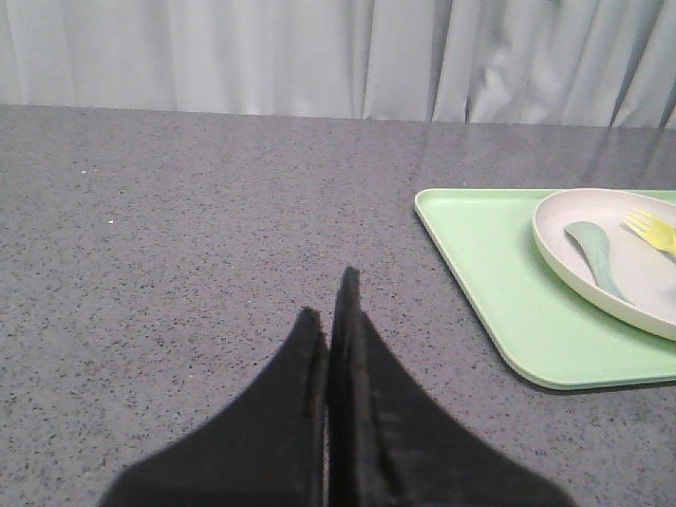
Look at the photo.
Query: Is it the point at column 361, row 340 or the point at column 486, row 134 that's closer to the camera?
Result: the point at column 361, row 340
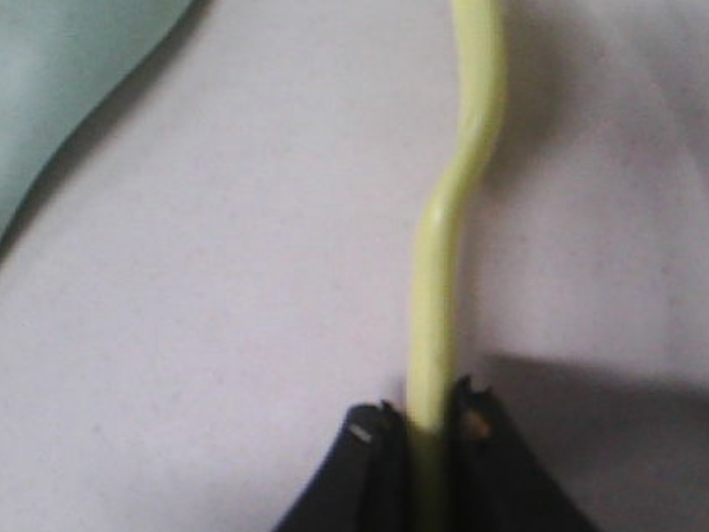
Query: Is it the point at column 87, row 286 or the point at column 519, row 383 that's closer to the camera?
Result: the point at column 519, row 383
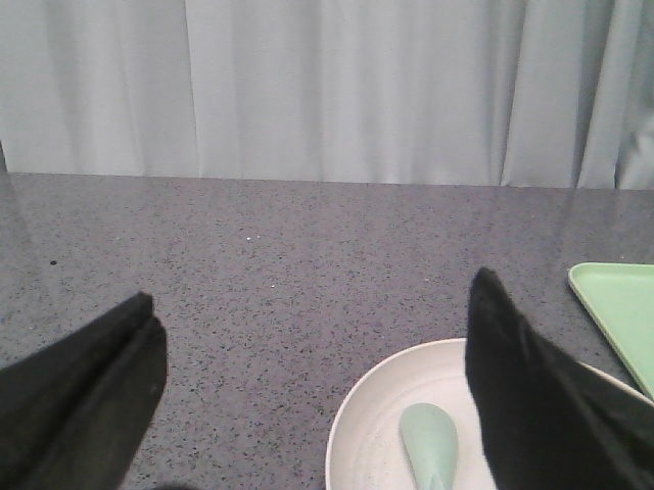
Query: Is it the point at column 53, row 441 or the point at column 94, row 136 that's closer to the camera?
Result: the point at column 53, row 441
